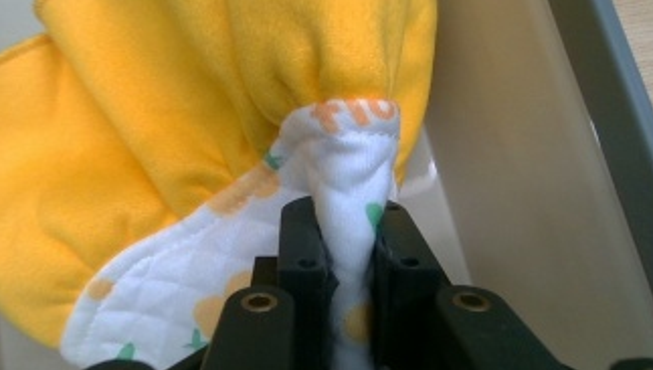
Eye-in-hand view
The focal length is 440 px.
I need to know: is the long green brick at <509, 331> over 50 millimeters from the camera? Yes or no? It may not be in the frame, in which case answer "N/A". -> N/A
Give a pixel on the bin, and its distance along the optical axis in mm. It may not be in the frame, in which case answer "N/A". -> <577, 168>, 111 millimeters
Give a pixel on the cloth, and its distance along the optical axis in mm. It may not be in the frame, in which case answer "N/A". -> <172, 108>, 122 millimeters
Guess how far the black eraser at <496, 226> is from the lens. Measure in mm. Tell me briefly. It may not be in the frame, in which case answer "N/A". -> N/A
